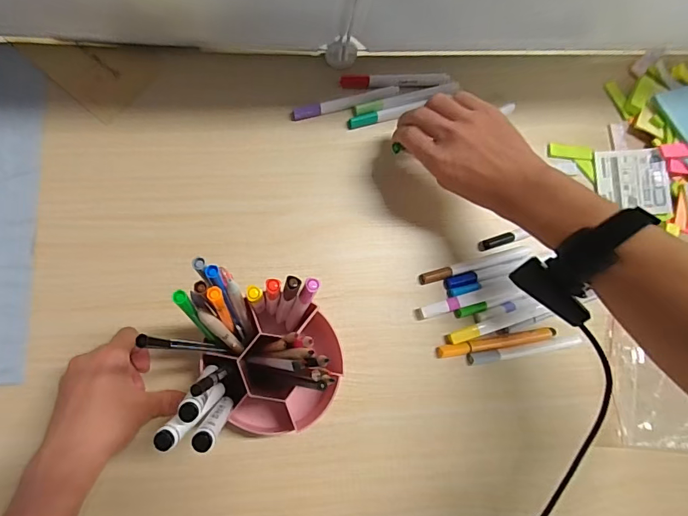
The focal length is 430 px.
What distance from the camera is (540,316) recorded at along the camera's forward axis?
0.488 meters

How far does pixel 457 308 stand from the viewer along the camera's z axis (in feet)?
1.557

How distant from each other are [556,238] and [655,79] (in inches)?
13.53

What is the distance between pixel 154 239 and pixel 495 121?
36.8cm

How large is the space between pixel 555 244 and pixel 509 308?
0.376 ft

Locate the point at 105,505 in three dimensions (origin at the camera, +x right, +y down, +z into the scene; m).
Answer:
(-0.226, 0.235, 0.376)

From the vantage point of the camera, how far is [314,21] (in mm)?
493

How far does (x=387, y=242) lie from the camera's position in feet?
1.587

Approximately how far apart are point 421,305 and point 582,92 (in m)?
0.352

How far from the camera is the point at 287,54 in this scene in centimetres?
52.4

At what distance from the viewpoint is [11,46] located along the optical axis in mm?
442

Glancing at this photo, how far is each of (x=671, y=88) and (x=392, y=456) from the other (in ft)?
1.821

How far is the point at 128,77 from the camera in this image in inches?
18.56

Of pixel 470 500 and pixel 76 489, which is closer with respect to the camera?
pixel 76 489

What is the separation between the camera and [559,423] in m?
0.466

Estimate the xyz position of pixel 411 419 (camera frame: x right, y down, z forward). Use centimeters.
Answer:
(6.9, 17.1, 46.4)

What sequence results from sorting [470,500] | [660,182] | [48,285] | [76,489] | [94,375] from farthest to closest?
[660,182] → [470,500] → [48,285] → [94,375] → [76,489]

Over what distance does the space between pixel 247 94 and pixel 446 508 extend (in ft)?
1.647

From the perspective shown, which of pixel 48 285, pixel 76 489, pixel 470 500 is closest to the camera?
pixel 76 489

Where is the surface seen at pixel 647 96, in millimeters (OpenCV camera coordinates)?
(354, -192, 569)

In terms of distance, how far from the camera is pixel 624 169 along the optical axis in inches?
21.50

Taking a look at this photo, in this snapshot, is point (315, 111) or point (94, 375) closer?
point (94, 375)

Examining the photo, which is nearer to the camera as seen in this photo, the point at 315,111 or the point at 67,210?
the point at 67,210
